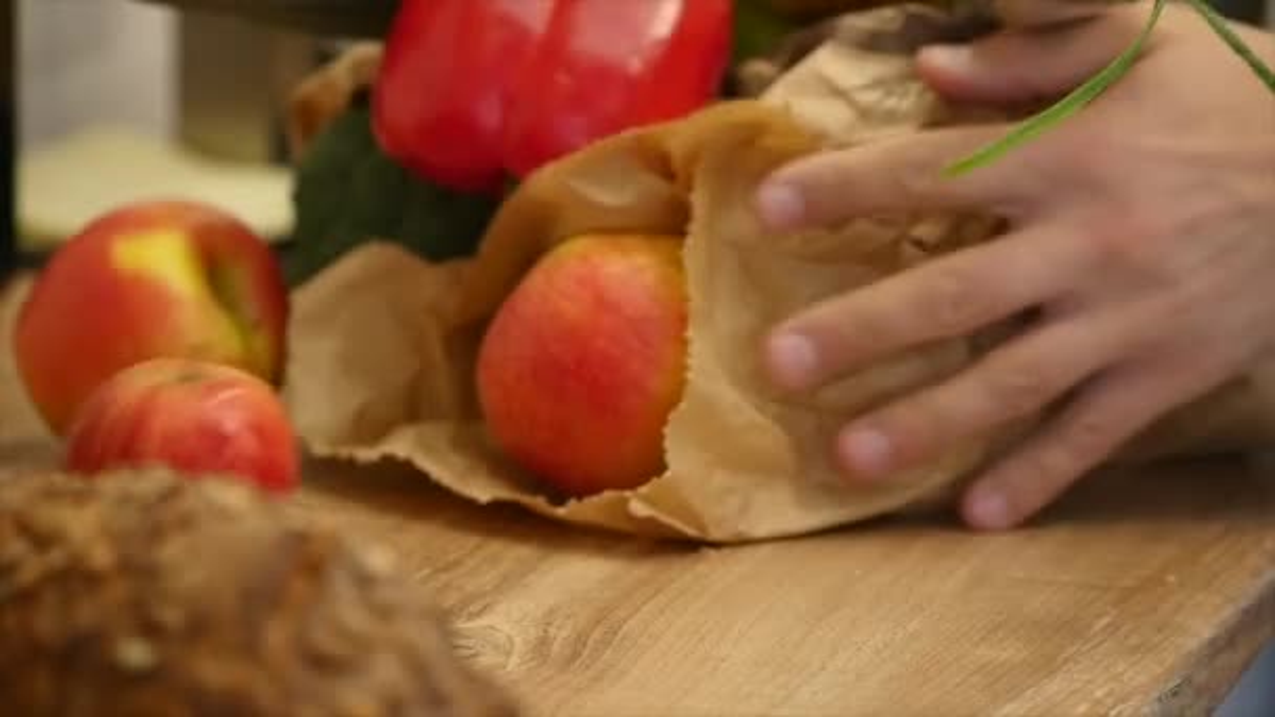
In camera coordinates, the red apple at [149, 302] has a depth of 83.7 centimeters.
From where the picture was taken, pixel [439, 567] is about 77.8 centimeters away.
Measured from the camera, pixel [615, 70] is 83.7 centimeters away.
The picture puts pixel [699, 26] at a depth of 84.7 centimeters.
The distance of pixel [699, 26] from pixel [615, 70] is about 2.8 centimeters.
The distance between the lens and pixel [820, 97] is 83.1 centimeters.
